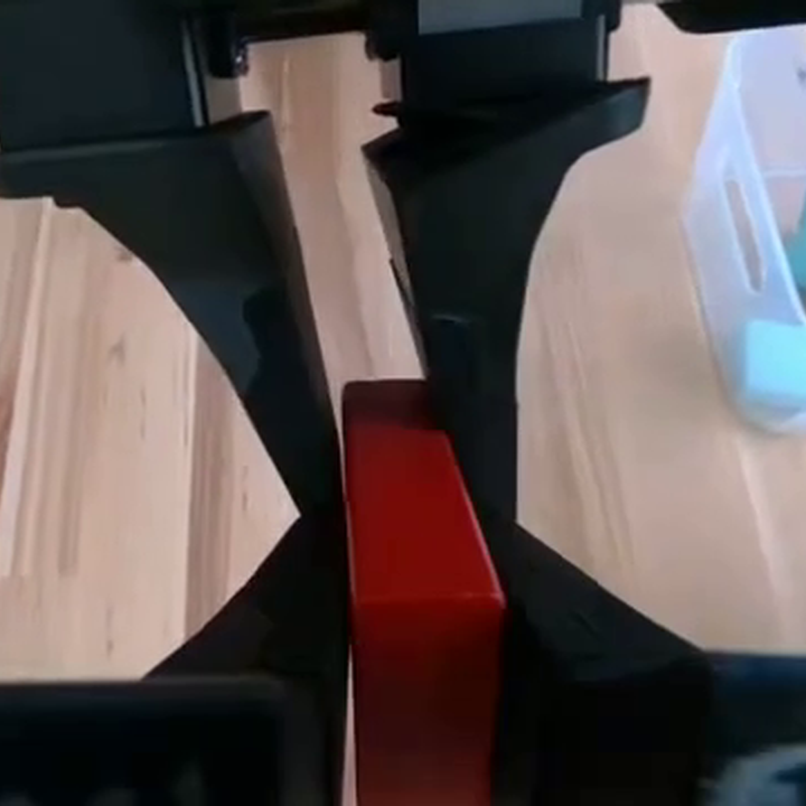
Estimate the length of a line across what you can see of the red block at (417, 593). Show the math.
Real size ≈ 1.5 cm
Edges: (351, 596), (499, 590)
Size in pixels = sqrt((499 - 351)^2 + (596 - 590)^2) = 148 px
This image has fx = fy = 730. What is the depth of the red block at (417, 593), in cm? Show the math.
Depth = focal length * real size / size in pixels = 730 * 1.5 / 148 = 7.4 cm
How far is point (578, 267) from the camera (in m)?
0.32
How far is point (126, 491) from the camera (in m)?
0.31
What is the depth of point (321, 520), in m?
0.10
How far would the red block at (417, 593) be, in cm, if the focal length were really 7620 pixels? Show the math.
Depth = focal length * real size / size in pixels = 7620 * 1.5 / 148 = 77.2 cm
